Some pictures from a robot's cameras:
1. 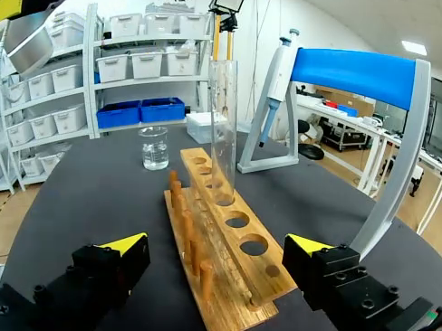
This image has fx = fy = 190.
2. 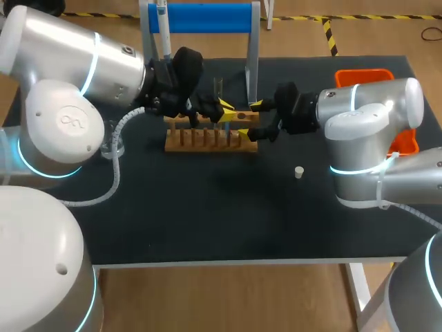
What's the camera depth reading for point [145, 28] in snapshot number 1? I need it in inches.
Point [145, 28] in snapshot number 1 sits about 54.2 in away.
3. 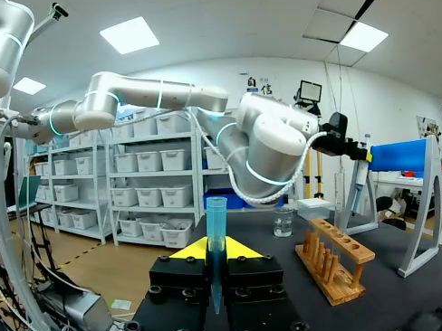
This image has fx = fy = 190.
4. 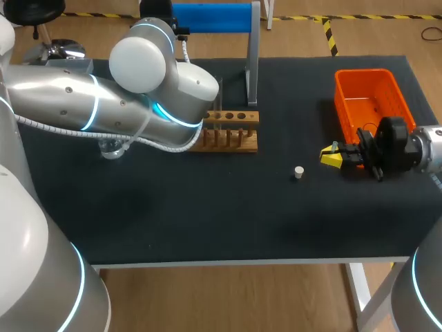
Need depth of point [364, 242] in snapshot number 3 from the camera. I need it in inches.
Looks like 15.2 in.
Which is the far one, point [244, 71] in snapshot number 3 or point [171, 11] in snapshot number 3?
Point [244, 71] in snapshot number 3 is the farther one.
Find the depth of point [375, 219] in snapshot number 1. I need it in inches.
The depth is 6.1 in.
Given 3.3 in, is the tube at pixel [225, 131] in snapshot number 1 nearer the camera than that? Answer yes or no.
No
